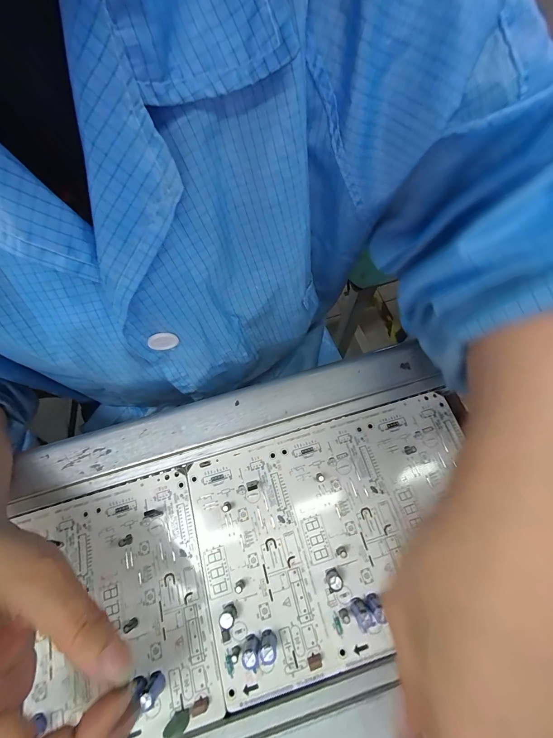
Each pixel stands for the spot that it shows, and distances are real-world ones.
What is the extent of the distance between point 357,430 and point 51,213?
0.798 feet

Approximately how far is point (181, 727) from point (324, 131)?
36.8 cm

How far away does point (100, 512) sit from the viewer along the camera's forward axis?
0.239 meters

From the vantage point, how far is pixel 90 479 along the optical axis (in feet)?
0.790

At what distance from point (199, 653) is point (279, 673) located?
0.055 m

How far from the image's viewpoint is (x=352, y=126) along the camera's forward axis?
0.169 metres

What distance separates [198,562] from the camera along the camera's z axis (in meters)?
0.224

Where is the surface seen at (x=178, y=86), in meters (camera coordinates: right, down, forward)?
(-0.043, -0.125, 0.134)

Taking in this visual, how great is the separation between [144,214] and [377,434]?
226 mm

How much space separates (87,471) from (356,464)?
21.5 cm

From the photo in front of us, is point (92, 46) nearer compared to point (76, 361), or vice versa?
point (92, 46)

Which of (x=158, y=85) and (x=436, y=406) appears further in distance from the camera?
(x=436, y=406)

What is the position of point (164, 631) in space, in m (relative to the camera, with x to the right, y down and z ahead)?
(-0.077, 0.181, 0.209)

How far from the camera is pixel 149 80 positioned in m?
0.126

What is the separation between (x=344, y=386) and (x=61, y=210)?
220 millimetres

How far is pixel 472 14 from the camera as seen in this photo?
135mm

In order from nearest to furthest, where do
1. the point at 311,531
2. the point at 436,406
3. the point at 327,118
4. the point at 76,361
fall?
the point at 327,118
the point at 76,361
the point at 311,531
the point at 436,406

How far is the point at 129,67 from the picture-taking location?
0.396 ft

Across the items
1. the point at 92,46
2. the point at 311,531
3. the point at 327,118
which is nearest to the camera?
the point at 92,46

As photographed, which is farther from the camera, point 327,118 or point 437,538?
point 327,118

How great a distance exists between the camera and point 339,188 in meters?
0.204

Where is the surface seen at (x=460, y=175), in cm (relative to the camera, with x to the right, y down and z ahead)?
(10.7, -11.3, 17.7)

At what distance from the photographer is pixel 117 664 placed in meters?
0.146
